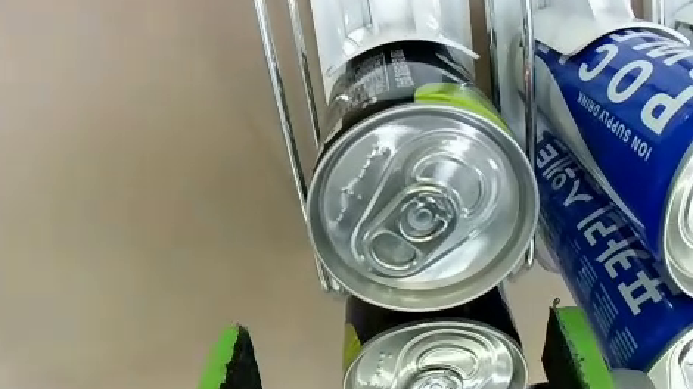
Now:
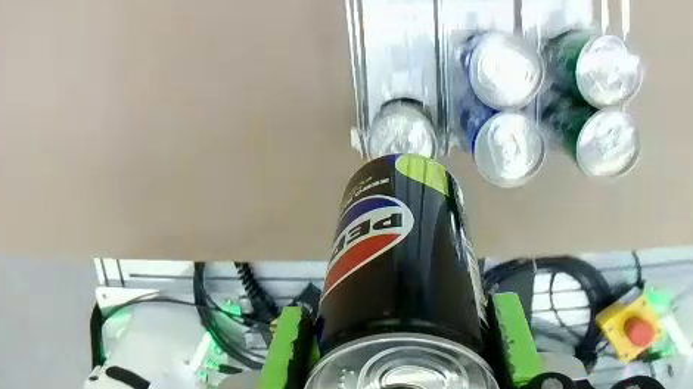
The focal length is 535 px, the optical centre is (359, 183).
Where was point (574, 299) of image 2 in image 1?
hidden
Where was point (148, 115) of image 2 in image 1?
out of view
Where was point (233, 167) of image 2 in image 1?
[113, 284]
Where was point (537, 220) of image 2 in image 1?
hidden
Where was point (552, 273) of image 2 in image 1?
hidden
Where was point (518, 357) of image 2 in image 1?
on the gripper
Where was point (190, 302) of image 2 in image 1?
out of view
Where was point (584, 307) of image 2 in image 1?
hidden
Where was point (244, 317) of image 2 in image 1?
out of view
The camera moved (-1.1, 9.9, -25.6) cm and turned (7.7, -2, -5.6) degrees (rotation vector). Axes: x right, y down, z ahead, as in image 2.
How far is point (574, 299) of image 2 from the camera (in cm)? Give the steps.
Same point in image 1: hidden, so can't triangulate
Estimated depth: about 71.3 cm
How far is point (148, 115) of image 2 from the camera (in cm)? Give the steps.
Same point in image 1: out of view, so can't triangulate
Estimated depth: about 52.3 cm
